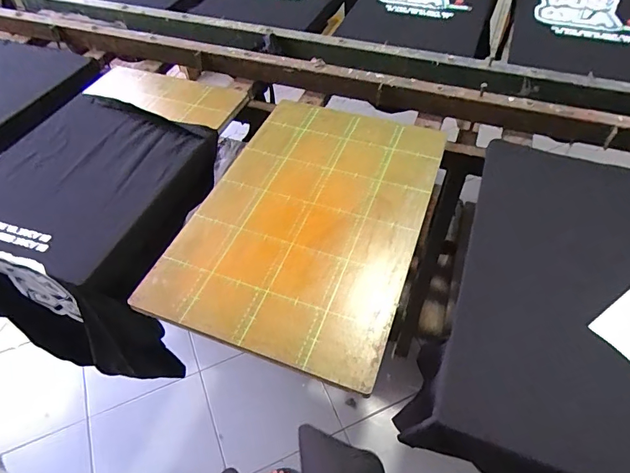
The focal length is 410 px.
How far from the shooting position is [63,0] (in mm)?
1248

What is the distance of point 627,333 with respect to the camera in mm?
580

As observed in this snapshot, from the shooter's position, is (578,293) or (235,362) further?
(235,362)

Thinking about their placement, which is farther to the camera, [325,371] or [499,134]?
[499,134]

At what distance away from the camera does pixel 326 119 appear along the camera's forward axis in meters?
0.889

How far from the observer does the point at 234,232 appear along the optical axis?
0.715 meters

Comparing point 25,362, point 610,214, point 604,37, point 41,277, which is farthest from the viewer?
point 25,362

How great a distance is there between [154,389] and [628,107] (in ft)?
5.210

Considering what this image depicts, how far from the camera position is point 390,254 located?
0.679 meters

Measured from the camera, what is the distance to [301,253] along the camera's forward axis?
2.232 ft

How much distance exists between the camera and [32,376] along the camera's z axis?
5.013 feet

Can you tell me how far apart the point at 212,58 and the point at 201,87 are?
0.348 feet

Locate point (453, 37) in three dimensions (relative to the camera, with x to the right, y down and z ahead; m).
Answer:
(0.425, -0.612, 1.247)

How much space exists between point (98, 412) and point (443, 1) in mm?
1750

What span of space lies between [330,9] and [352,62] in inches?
15.08

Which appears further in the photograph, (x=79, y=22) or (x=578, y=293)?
(x=79, y=22)

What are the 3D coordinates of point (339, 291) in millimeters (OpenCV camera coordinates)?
(39, 86, 639)

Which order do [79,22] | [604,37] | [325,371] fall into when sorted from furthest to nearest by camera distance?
1. [79,22]
2. [604,37]
3. [325,371]

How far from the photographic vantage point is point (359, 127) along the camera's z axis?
870 mm

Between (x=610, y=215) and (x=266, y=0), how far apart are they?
112.6cm

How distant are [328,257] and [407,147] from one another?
0.314 m

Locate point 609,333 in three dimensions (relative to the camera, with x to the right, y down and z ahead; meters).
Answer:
(0.421, 0.138, 0.580)

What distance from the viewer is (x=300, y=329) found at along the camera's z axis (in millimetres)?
600
